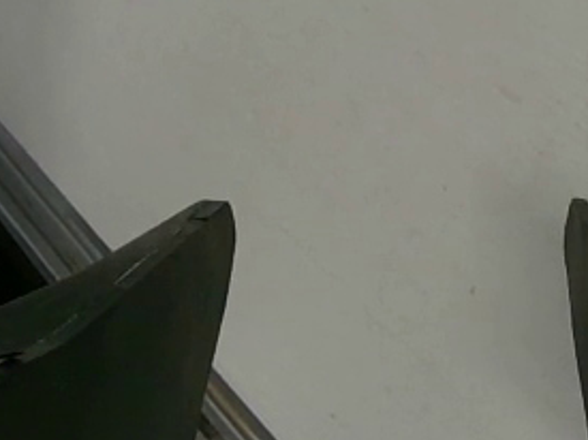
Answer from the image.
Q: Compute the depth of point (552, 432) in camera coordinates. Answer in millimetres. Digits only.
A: 308
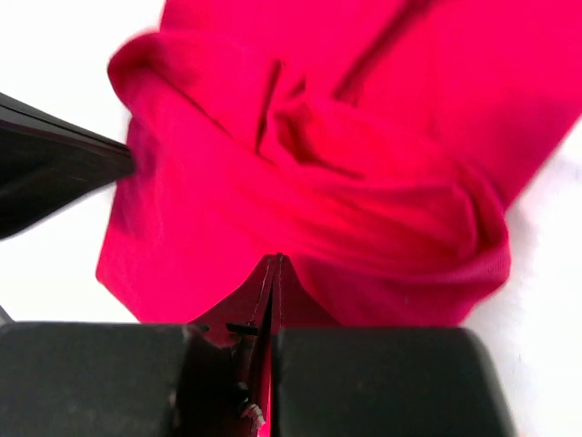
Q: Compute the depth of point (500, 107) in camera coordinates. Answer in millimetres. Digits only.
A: 120
